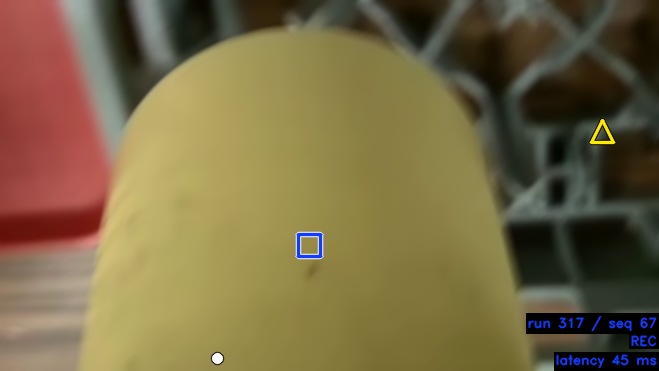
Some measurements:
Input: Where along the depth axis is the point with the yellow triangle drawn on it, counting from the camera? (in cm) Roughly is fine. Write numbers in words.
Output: twenty-five centimetres
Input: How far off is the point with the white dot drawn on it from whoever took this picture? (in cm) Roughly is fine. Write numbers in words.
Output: seven centimetres
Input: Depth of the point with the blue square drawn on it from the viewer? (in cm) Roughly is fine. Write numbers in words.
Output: eight centimetres
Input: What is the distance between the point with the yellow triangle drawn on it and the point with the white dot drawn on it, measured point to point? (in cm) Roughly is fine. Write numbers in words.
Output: twenty-two centimetres
